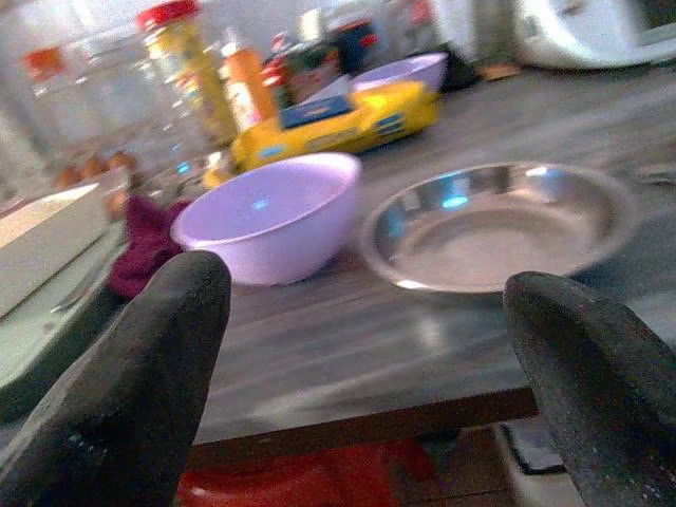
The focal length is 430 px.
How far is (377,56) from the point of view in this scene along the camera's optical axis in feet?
2.245

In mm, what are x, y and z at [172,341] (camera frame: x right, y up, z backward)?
(-27, -15, -69)

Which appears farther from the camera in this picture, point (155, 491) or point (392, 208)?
point (392, 208)

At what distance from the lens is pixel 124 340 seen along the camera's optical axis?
64 millimetres

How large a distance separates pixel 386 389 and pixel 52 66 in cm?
81.4

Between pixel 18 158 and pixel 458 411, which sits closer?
pixel 458 411

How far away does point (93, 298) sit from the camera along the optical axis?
33.4 cm

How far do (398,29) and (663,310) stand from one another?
25.08 inches

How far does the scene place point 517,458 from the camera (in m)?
0.648

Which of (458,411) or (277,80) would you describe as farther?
(277,80)

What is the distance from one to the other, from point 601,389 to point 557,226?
0.733 ft

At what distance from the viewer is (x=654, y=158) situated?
31.4 centimetres

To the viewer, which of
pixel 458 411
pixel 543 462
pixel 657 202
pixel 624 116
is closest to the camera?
pixel 458 411

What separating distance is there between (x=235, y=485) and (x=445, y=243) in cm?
39.3

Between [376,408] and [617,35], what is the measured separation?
0.515m

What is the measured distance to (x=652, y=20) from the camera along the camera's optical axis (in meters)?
0.472

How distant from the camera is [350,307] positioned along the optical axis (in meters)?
0.264

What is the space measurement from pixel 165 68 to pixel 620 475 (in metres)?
0.772

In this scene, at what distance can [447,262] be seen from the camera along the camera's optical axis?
0.271 meters

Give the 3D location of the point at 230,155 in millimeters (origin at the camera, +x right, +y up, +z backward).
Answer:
(-132, 115, -508)

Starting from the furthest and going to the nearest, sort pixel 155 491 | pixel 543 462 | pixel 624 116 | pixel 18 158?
pixel 18 158 > pixel 543 462 > pixel 624 116 > pixel 155 491

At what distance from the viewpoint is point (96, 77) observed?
717 mm

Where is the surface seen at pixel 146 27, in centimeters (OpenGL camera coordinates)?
(-29.9, 34.4, -64.9)
